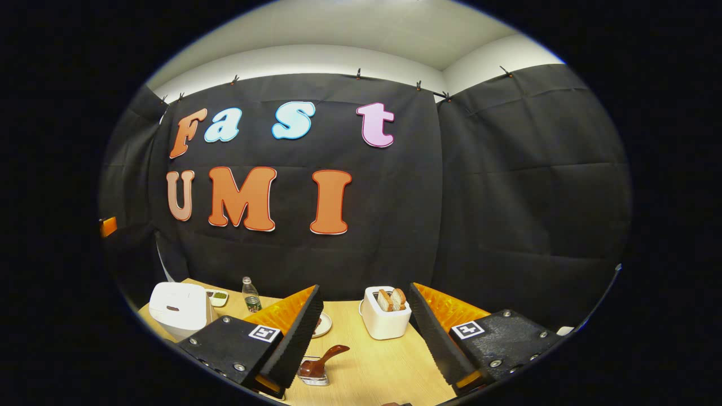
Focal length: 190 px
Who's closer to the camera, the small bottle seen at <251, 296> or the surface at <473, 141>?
small bottle seen at <251, 296>
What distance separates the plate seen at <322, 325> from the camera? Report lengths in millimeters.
521
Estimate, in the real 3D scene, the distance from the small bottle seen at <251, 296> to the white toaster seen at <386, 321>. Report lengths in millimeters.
460
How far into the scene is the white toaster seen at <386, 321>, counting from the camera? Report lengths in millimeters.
426
